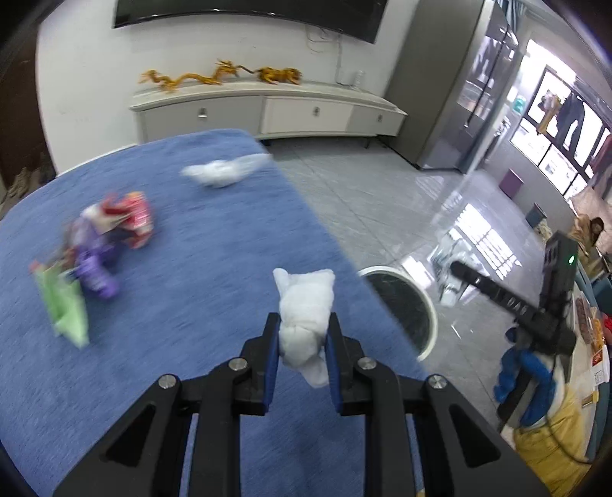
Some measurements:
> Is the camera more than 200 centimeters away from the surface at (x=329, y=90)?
No.
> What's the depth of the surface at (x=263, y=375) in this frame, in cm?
Estimated at 7.2 centimeters.
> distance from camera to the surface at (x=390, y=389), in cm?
It's roughly 6.3 centimeters from the lens.
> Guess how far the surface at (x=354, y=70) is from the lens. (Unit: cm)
The camera is 127.5 centimeters from the surface at (x=354, y=70).
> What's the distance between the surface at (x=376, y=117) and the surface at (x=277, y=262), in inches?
Around 63.7 inches.
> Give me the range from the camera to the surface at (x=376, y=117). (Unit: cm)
I'd say 138.9 centimeters.
